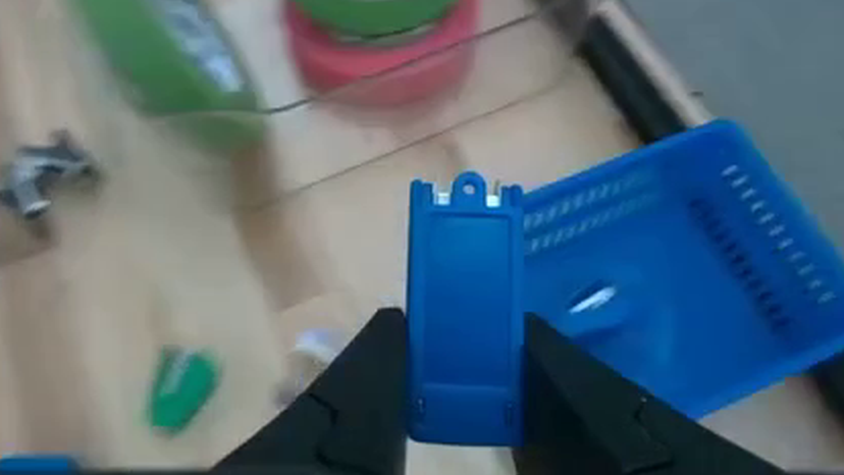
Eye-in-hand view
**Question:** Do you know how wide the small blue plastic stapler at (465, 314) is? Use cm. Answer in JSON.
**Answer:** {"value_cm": 1.7}

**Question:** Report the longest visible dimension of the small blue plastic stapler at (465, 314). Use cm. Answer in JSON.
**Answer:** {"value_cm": 4.2}

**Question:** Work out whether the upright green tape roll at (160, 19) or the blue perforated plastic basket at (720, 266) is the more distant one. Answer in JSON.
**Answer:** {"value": "blue perforated plastic basket"}

